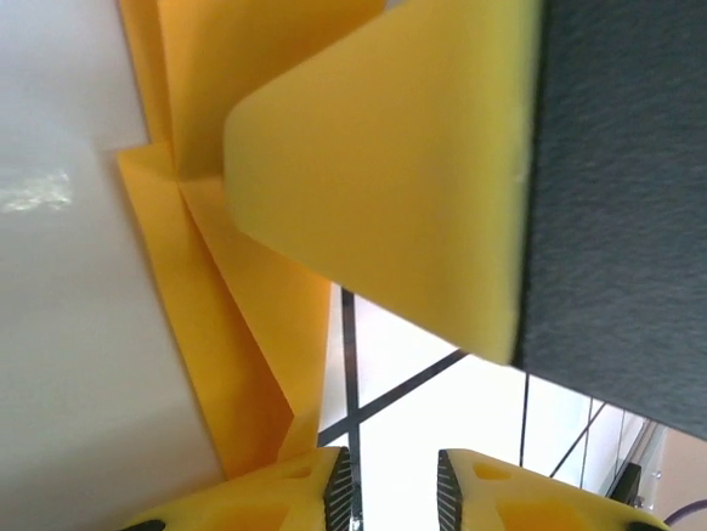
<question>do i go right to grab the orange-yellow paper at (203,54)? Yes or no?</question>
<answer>no</answer>
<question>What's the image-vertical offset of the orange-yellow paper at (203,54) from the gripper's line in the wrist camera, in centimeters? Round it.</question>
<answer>7cm up</answer>
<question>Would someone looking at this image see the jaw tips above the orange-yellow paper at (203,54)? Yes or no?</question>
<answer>no</answer>
